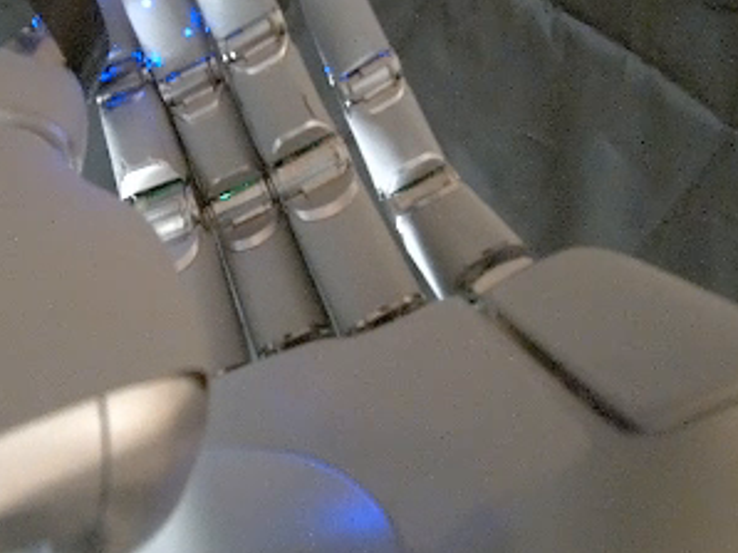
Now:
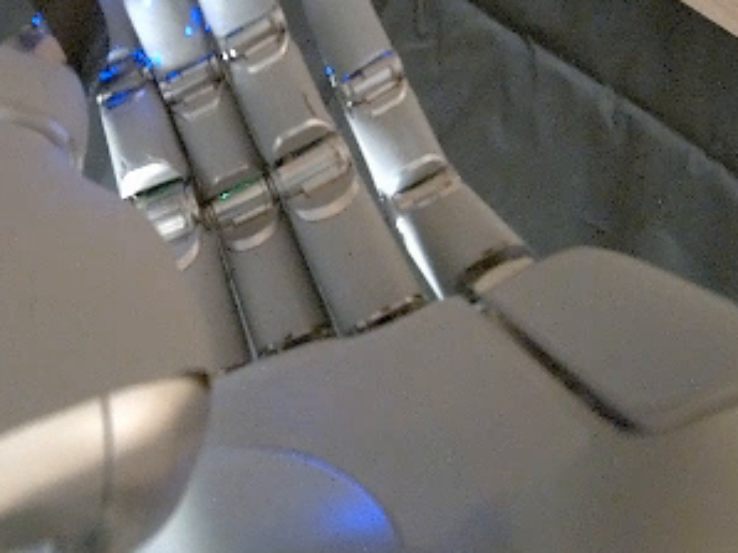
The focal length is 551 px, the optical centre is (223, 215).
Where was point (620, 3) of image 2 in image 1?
out of view
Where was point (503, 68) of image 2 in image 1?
out of view
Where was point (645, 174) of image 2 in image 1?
[584, 85]
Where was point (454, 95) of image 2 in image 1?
[395, 20]
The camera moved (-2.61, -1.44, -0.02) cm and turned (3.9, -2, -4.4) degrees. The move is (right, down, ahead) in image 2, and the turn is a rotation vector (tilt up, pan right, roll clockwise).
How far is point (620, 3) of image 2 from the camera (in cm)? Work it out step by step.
Match in image 1: out of view, so can't triangulate
Depth by eye ≈ 46.2 cm
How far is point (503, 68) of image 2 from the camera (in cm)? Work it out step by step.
Match in image 1: out of view, so can't triangulate
Depth by eye ≈ 49.1 cm
